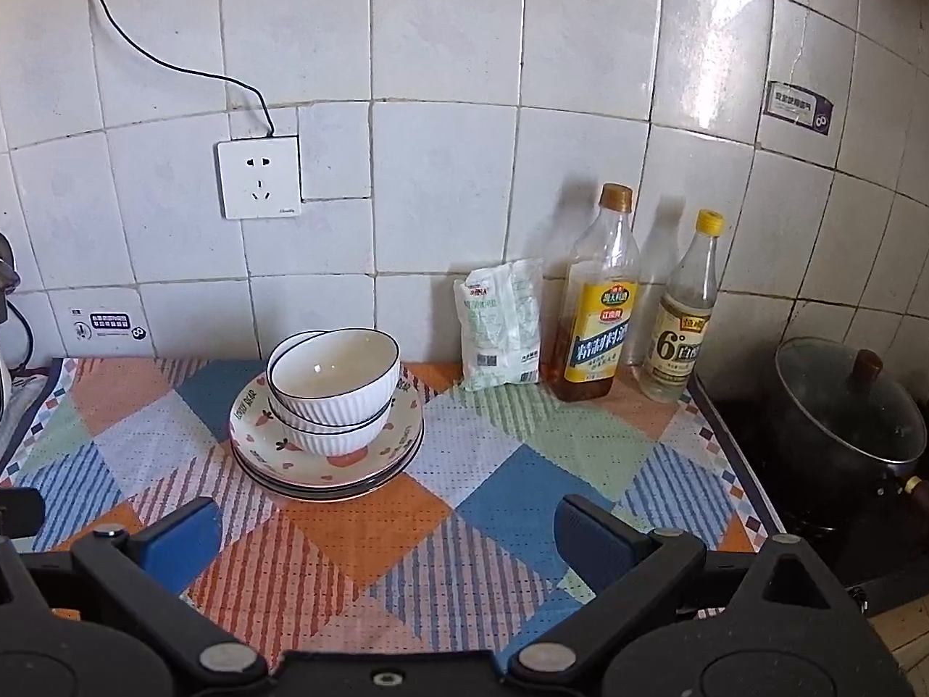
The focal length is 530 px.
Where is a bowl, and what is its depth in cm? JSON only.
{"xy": [352, 364], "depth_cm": 49.9}
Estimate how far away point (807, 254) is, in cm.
54.5
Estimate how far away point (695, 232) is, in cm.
50.6
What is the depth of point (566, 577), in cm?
42.1
